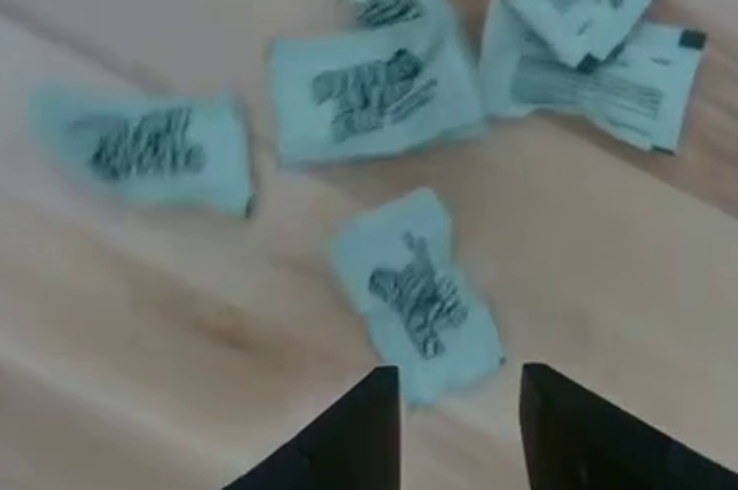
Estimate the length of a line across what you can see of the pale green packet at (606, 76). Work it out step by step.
Actual span ≈ 6.0 cm
Edge pixels: (484, 53), (689, 93)
Span in pixels = sqrt((689 - 484)^2 + (93 - 53)^2) = 209 px
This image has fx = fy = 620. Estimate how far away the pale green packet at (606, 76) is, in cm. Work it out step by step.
Distance from the camera = focal length * actual span / span in pixels = 620 * 6.0 / 209 = 17.8 cm
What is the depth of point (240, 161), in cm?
17.8
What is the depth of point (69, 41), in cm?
17.9
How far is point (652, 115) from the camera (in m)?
0.178
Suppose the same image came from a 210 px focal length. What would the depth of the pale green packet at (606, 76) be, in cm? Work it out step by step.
Distance from the camera = focal length * actual span / span in pixels = 210 * 6.0 / 209 = 6.0 cm
